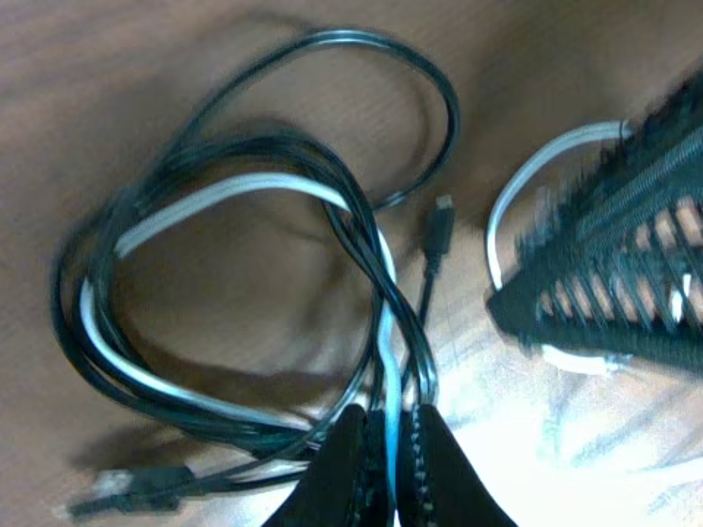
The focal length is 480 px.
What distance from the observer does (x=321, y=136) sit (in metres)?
0.196

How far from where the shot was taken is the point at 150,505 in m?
0.176

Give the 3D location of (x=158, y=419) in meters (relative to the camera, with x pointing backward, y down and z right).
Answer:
(-0.173, 0.055, -0.067)

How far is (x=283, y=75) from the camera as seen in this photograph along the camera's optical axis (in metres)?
0.197

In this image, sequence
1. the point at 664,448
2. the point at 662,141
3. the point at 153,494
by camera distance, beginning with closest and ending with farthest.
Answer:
the point at 662,141 → the point at 153,494 → the point at 664,448

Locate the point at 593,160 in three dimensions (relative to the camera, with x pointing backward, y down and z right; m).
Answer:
(-0.204, -0.046, 0.108)

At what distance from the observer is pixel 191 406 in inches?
6.82

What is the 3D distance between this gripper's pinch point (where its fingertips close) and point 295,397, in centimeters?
9.9

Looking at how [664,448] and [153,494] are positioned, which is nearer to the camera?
[153,494]

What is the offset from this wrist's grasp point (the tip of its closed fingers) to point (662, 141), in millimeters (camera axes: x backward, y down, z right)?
(13, -56, 49)

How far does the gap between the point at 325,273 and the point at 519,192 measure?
9.0 cm

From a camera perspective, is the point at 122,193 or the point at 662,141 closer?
the point at 662,141

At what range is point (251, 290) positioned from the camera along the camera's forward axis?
0.622 ft

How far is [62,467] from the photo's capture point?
18.1 centimetres

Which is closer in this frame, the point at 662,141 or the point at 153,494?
the point at 662,141

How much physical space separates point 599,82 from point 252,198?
16.3 centimetres

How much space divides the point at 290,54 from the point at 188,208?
75 millimetres

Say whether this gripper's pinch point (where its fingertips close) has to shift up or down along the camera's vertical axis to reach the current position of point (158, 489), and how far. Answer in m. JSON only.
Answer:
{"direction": "down", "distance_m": 0.047}

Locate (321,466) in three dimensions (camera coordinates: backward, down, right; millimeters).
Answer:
(-69, 29, -4)

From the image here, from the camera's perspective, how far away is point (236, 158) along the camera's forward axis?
19.3 cm

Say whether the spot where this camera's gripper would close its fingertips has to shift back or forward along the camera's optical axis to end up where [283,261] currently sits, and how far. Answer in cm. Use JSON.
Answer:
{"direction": "forward", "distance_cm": 9.6}

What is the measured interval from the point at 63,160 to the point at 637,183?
0.638 feet

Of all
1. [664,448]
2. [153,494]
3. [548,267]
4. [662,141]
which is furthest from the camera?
[664,448]

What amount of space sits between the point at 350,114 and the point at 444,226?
6.0 cm

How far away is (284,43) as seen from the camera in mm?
198

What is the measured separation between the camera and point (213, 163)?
0.631 ft

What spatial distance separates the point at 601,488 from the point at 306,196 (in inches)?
6.86
